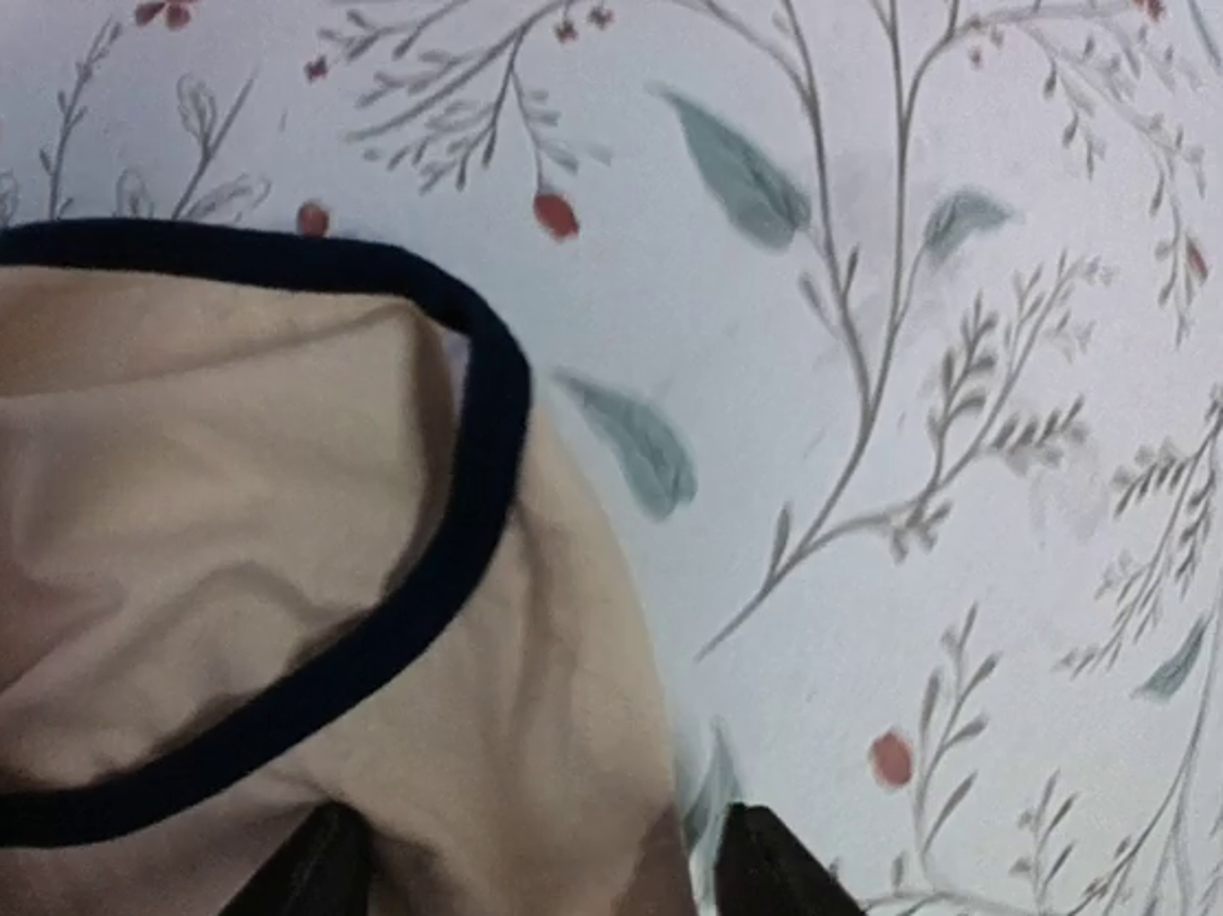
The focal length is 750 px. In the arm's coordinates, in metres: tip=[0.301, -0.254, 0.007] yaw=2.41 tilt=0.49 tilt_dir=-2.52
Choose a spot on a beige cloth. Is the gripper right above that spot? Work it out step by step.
Beige cloth: at (126, 484)
Going straight down, the gripper lands at: (543, 836)
Error right in the image ≈ -0.056 m
Error up in the image ≈ 0.049 m
Image right, in the arm's axes = (cos(yaw), sin(yaw)) = (cos(2.41), sin(2.41)) = (-0.744, 0.668)
Image up, in the arm's axes = (-sin(yaw), cos(yaw)) = (-0.668, -0.744)
Move = error right × image right + error up × image up = -0.056 × (-0.744, 0.668) + 0.049 × (-0.668, -0.744) = (0.009, -0.074) m
New position = tip + move = (0.301, -0.254) + (0.009, -0.074) = (0.310, -0.328) m
Distance to move = √(0.009² + (-0.074)²) = 0.075 m
Lined up (within 0.02 m)? 0.075 ≥ 0.02, so no
